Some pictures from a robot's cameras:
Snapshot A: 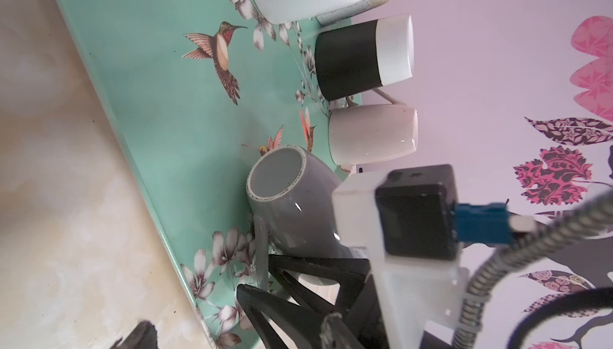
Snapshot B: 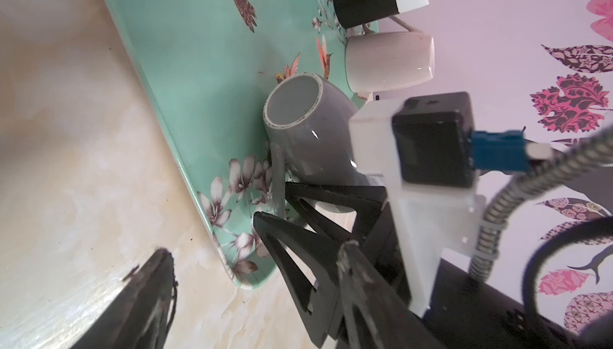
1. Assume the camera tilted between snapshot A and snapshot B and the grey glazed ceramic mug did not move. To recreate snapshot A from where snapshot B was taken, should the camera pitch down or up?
up
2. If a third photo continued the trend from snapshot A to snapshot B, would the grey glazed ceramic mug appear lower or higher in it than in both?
higher
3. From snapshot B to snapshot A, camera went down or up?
up
